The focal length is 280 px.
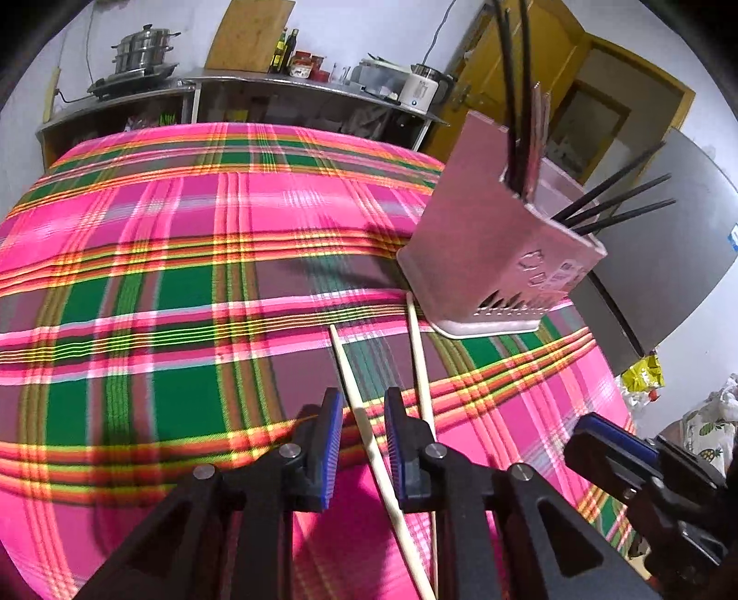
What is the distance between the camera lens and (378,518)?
11.4cm

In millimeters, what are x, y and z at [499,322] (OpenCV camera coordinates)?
(111, 0, 218)

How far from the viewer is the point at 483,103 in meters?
1.077

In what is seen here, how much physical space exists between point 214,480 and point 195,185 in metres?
0.261

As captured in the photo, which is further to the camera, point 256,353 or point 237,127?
point 237,127

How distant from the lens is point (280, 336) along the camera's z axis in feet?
0.512

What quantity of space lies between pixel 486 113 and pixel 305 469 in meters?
1.744

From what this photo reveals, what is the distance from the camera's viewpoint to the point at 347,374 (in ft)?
0.506

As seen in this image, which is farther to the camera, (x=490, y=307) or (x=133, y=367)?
(x=490, y=307)

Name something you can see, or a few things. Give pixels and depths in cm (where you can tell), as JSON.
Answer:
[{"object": "pink utensil basket", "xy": [489, 259], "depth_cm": 15.7}, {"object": "grey fridge", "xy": [664, 259]}]

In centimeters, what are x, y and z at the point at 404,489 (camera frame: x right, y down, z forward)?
(1.1, 4.6, 6.8)

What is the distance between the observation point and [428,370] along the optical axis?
0.175m

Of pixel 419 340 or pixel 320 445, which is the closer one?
pixel 320 445

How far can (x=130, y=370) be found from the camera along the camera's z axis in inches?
4.32

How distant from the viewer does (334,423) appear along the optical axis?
9.8 centimetres

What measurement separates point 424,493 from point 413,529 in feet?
0.239

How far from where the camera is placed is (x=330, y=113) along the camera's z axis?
117.4 cm

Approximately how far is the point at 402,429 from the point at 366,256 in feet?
0.525
